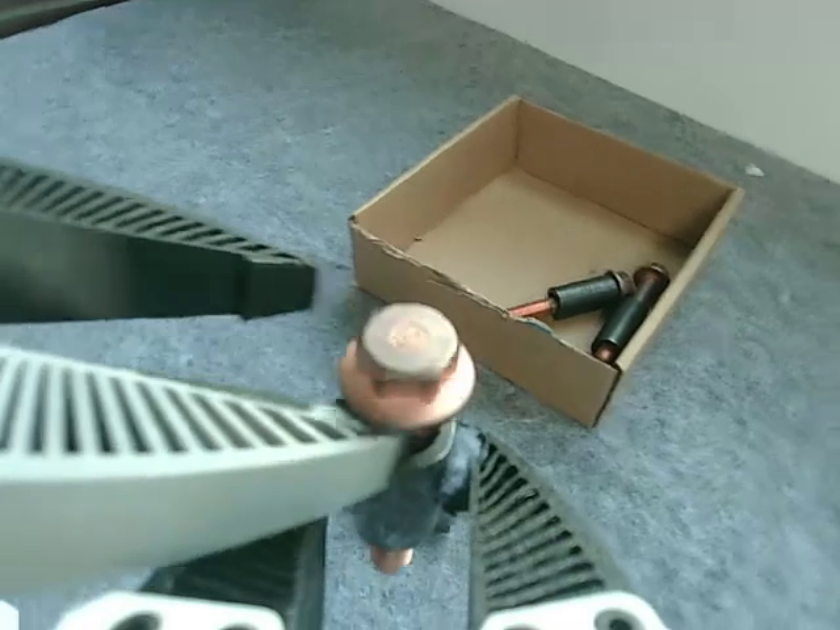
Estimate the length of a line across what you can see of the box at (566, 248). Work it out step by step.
True size ~ 15.2 cm
Endpoints: (425, 160), (667, 311)
Apparent size = sqrt((667 - 425)**2 + (311 - 160)**2) = 285 px
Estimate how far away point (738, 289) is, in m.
0.35
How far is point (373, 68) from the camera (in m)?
0.53
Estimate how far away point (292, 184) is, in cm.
41.2
